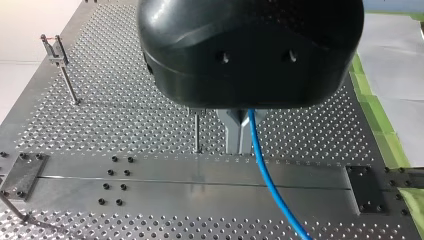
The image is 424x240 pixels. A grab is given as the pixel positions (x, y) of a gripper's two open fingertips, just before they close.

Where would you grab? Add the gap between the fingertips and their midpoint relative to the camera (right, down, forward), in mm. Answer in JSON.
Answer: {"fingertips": [[36, 53], [73, 44]], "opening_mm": 68, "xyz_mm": [-307, -154, 585]}

